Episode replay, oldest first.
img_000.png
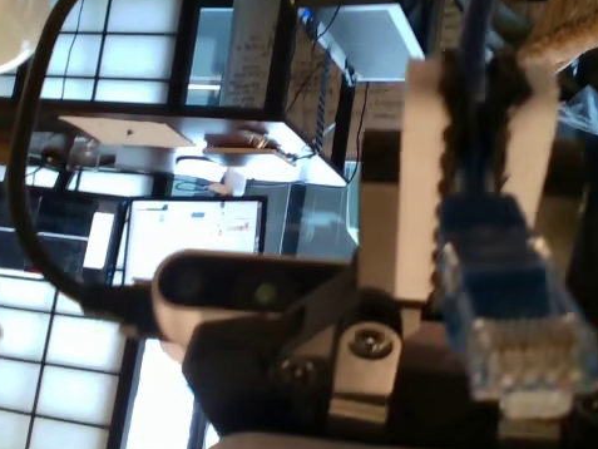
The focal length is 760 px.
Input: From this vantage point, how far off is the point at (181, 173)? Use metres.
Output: Its depth is about 2.26 metres.
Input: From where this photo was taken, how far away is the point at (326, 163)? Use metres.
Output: The point at (326, 163) sits about 1.98 metres away.
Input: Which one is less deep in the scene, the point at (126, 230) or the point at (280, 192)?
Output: The point at (126, 230) is closer.
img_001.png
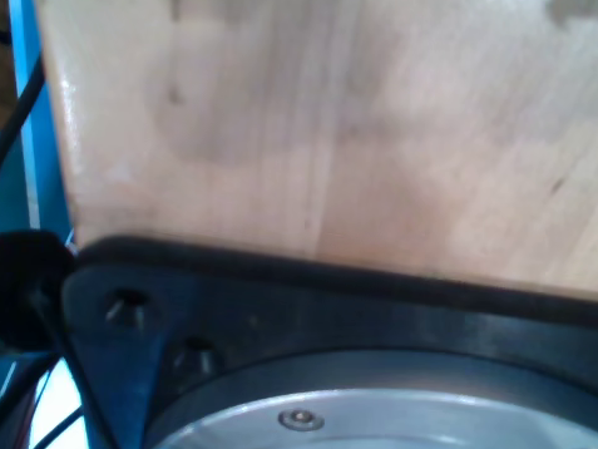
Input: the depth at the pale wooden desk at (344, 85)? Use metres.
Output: About 0.11 metres.
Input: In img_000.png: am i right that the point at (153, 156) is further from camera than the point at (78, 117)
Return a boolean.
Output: true
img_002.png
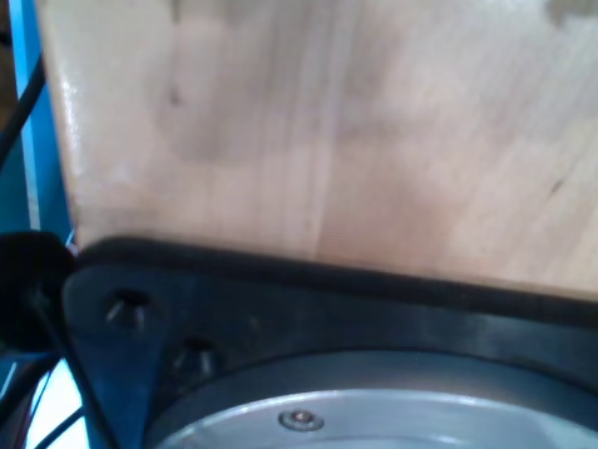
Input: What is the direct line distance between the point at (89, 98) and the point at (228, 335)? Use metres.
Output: Straight line: 0.05 metres.
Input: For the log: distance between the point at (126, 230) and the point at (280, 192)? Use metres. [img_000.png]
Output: It comes to 0.66 metres.
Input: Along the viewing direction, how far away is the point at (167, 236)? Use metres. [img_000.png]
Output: Looks like 2.21 metres.
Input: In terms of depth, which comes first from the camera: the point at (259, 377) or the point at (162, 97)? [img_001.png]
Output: Looks like the point at (162, 97).
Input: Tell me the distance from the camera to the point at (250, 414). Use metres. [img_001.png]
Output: Looks like 0.14 metres.
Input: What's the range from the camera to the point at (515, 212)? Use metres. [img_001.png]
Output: 0.12 metres.
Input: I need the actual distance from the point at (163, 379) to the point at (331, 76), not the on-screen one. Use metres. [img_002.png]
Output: Close to 0.08 metres.
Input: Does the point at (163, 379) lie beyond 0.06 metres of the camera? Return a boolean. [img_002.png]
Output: true
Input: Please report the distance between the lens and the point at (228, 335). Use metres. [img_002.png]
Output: The camera is 0.15 metres from the point at (228, 335).
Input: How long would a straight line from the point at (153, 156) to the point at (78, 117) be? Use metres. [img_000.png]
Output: It's about 0.35 metres.
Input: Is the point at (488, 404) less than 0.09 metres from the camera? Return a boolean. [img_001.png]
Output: false
